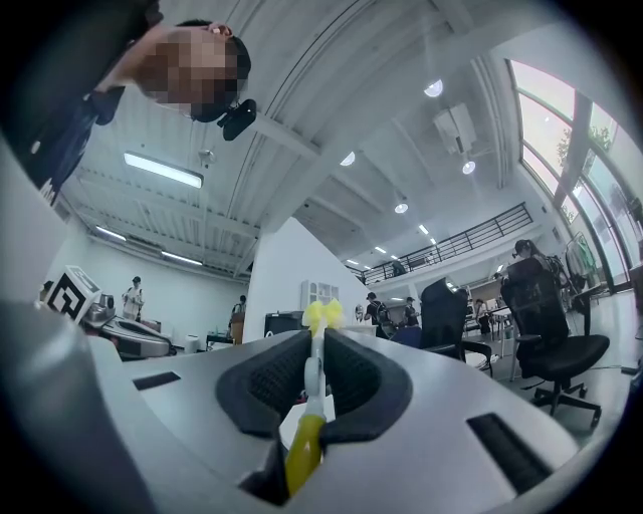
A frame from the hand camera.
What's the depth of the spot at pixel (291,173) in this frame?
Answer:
1.75 meters
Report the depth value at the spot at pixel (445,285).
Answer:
0.92 meters
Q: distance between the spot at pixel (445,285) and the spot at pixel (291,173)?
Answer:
1.98 meters
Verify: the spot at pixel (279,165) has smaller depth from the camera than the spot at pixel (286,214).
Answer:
yes
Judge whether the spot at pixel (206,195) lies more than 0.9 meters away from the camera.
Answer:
yes
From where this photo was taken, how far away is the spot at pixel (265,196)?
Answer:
2.11 meters
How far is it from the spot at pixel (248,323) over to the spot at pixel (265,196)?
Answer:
1.85 meters
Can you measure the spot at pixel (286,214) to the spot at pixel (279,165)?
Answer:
0.69 meters
